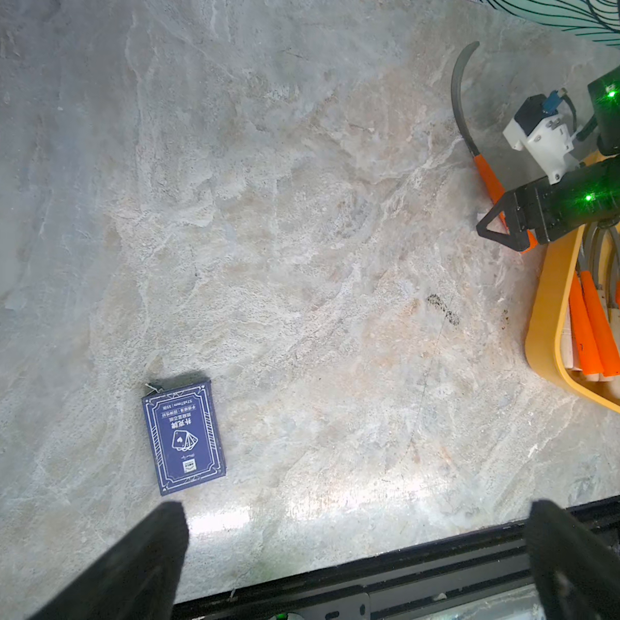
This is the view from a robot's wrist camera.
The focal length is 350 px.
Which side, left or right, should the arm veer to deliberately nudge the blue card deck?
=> Left
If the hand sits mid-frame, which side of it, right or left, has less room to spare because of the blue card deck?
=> Left
